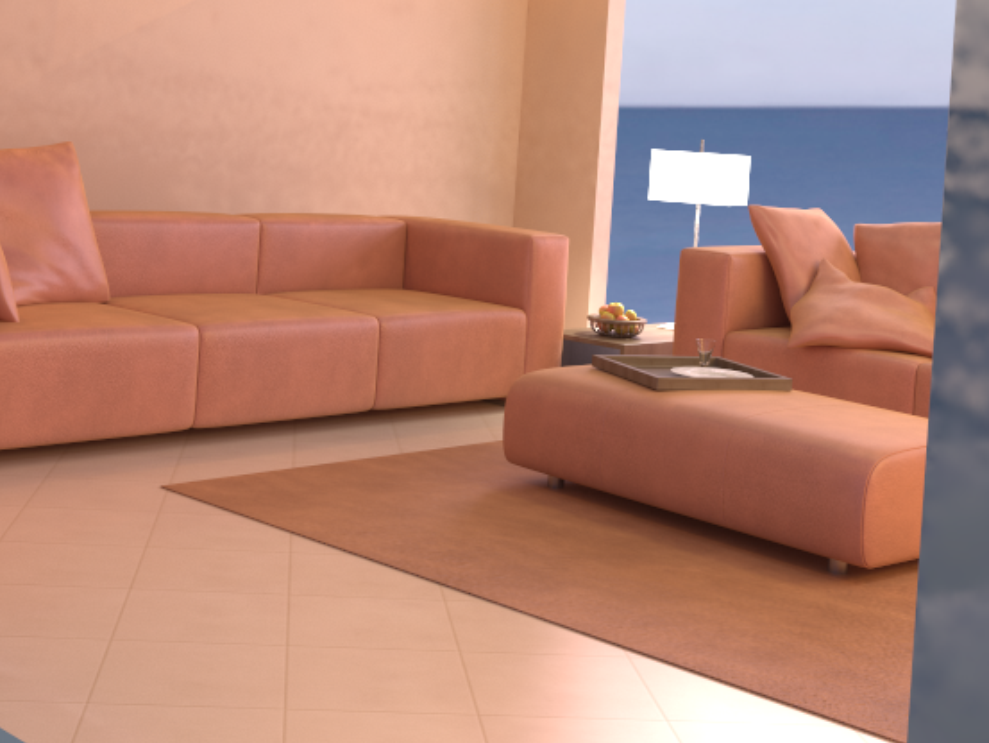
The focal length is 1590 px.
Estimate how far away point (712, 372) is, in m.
4.62
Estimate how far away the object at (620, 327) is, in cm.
628.1
